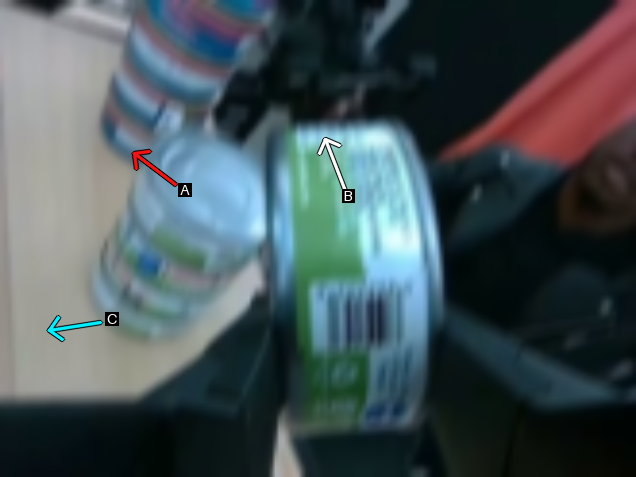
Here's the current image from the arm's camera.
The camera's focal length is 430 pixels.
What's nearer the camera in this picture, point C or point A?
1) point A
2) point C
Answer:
2
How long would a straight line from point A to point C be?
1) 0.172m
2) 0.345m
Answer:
1
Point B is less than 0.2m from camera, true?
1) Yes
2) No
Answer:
1
